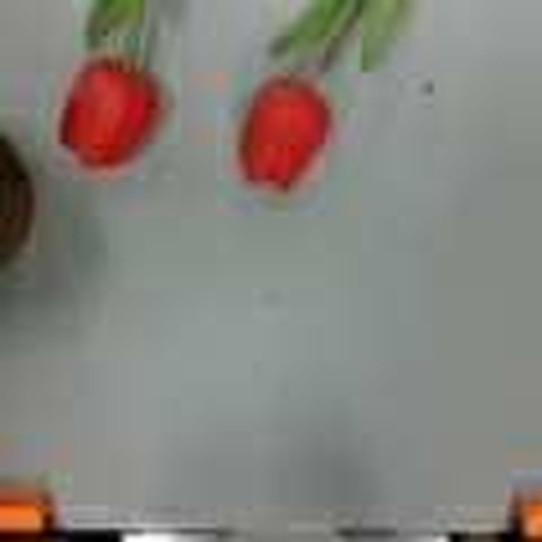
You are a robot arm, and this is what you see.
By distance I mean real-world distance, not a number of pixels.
the spot at (x=219, y=97) to the spot at (x=196, y=142) straight line: 0.9 inches
camera depth of the spot at (x=196, y=142): 12.2 inches
the spot at (x=128, y=377) depth from viewpoint: 14.1 inches
viewer distance to the spot at (x=381, y=79): 11.7 inches
measured distance the spot at (x=390, y=169) to the spot at (x=128, y=377): 6.7 inches
measured depth of the spot at (x=219, y=97): 11.9 inches
3D distance between the spot at (x=526, y=155) and the spot at (x=47, y=128): 8.4 inches
